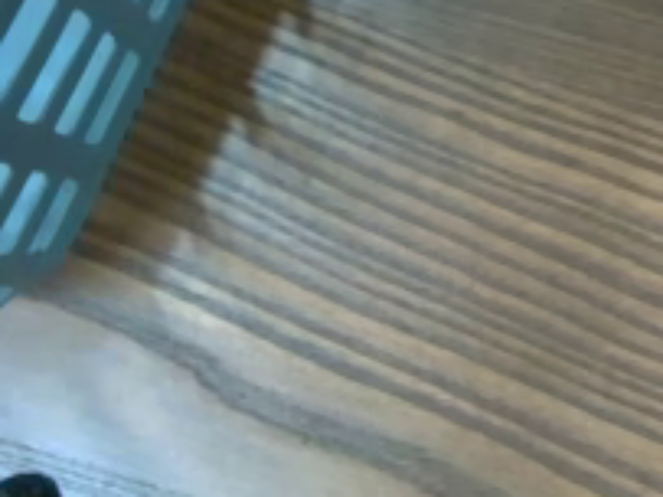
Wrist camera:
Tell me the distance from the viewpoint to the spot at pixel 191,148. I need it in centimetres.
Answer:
33.8 cm
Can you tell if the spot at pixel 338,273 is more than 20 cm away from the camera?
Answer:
Yes
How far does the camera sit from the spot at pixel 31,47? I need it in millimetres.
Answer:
242 mm
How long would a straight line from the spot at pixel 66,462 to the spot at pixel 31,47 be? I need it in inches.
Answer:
5.6 in
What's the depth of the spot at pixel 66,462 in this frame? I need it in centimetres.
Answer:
34.0 cm
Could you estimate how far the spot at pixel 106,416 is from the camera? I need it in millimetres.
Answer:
338 mm
